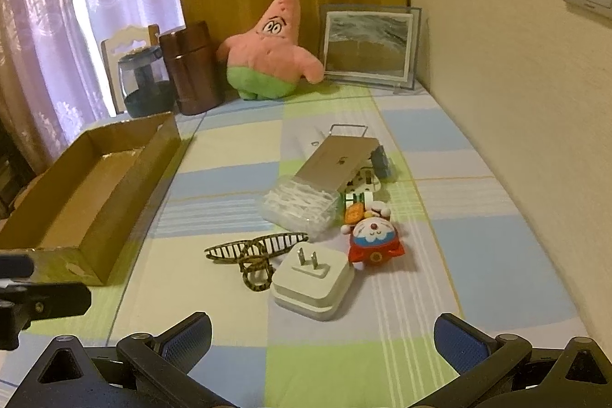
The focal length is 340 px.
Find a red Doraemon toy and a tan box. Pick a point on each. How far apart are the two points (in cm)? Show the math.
Red Doraemon toy: pixel (373, 242), depth ≈ 30.3 cm
Tan box: pixel (76, 219), depth ≈ 43.9 cm
Difference across the image ≈ 43.5 cm
Depth difference = 43.9 − 30.3 = 13.6 cm
Total distance = √(difference across the image² + depth difference²) = √(43.5² + 13.6²) = 45.6 cm
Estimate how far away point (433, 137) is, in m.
0.50
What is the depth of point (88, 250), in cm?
31.4
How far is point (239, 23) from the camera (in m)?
0.64
